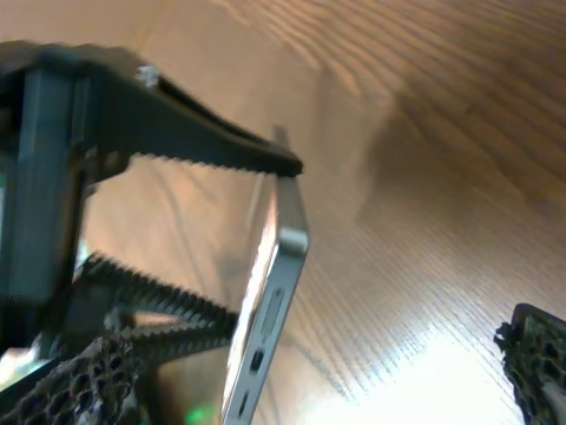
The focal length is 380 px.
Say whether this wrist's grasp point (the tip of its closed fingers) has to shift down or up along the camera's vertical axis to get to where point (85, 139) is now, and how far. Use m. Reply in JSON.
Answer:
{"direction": "up", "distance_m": 0.052}

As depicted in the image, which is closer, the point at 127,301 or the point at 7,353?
the point at 7,353

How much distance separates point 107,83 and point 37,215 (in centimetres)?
3.8

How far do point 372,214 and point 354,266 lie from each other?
43mm

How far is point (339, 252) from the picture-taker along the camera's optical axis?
31.0 centimetres

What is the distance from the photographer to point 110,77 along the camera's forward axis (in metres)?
0.096

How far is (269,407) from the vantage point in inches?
12.75

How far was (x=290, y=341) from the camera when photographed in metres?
0.324

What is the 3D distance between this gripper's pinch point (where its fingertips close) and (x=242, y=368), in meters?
0.022

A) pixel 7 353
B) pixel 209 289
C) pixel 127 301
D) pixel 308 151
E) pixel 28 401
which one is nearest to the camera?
pixel 28 401

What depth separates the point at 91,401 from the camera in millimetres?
84

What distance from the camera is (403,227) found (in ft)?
0.906

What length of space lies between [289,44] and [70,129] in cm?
36.0

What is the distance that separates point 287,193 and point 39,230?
0.070m

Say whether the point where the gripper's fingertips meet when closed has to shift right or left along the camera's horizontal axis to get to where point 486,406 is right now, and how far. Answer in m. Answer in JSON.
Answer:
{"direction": "right", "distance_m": 0.115}

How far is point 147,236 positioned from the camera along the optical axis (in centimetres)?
52.6

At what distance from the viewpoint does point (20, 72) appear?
0.092 meters

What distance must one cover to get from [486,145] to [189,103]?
20.0cm

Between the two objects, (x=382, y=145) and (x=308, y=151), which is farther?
(x=308, y=151)

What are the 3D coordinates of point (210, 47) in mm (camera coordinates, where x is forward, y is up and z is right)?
(523, 224, -98)

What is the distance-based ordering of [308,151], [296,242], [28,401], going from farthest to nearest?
[308,151], [296,242], [28,401]

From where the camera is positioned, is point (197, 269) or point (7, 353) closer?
point (7, 353)

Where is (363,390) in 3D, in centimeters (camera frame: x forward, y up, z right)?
(27.0, -12.7, 5.8)

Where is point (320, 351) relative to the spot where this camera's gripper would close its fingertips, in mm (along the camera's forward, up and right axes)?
(207, -75, 25)

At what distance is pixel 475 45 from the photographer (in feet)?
0.878

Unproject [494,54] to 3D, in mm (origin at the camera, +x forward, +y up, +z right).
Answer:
(257, 110, 148)

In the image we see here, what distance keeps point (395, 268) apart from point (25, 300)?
0.225 metres
